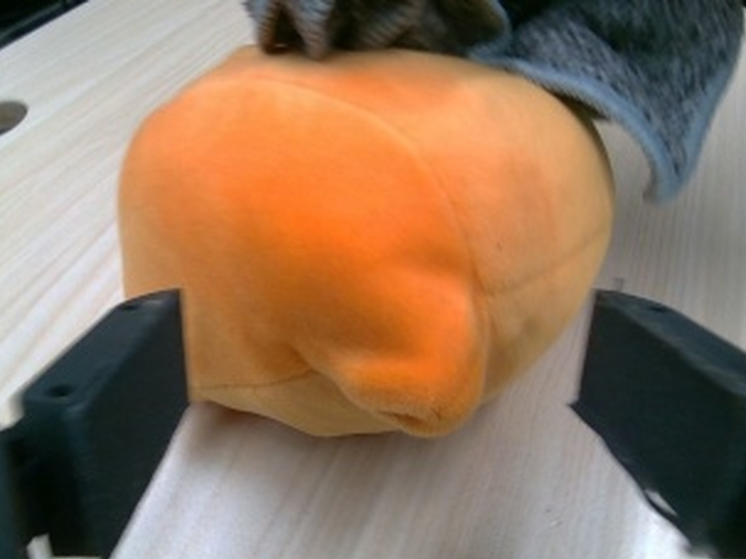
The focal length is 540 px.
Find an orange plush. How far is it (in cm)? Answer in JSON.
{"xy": [368, 195], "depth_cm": 10.8}
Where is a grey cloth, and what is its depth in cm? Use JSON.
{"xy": [633, 55], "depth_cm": 13.4}
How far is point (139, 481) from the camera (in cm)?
8.1
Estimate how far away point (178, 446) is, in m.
0.17
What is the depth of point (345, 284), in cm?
10.8
